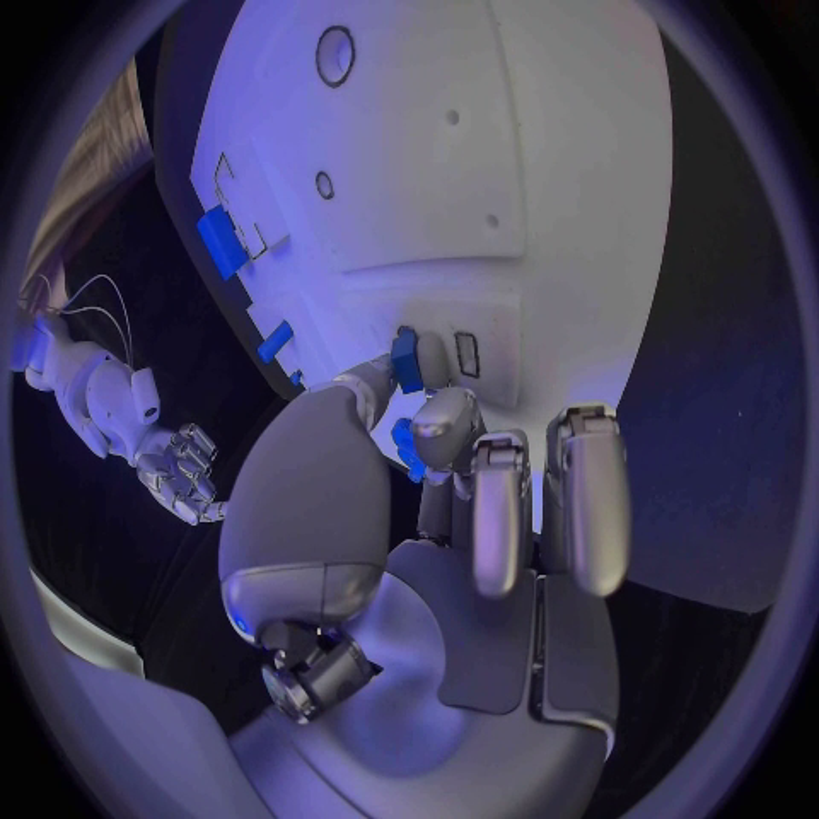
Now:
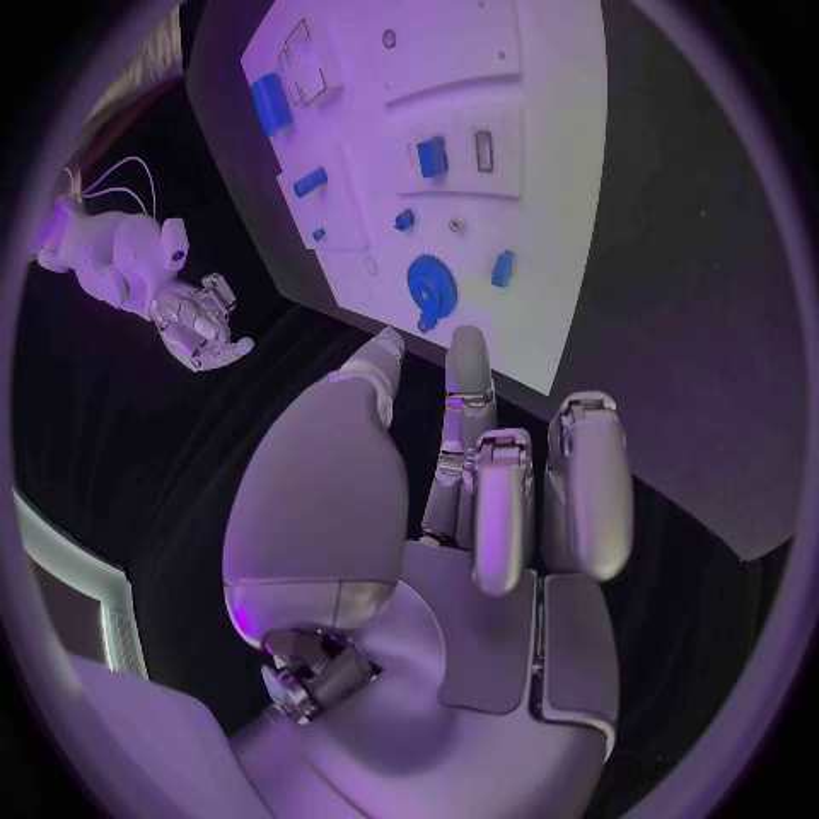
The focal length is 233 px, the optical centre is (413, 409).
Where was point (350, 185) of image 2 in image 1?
[319, 342]
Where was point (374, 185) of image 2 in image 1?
[344, 349]
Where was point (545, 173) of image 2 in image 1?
[548, 383]
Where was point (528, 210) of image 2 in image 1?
[523, 415]
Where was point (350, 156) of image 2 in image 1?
[313, 314]
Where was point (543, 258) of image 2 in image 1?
[540, 454]
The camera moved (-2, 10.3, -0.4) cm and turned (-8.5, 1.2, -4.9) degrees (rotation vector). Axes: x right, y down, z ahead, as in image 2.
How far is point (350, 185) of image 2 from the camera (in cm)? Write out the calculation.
In image 1: (319, 342)
Lens distortion: too large to triangulate
Depth by eye: about 19.8 cm
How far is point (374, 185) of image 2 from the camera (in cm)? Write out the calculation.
In image 1: (344, 349)
Lens distortion: too large to triangulate
Depth by eye: about 18.8 cm
